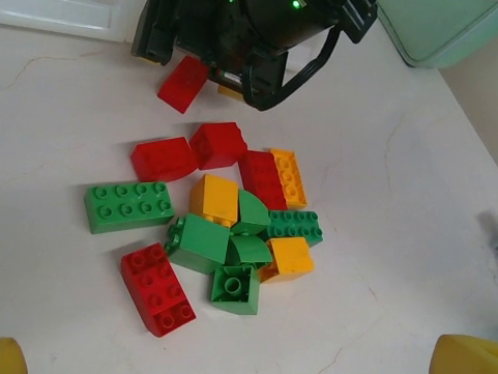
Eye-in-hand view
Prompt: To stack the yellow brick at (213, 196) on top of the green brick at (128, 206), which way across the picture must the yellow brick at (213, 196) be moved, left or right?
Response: left

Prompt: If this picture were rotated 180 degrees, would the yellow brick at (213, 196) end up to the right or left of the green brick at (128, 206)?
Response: left

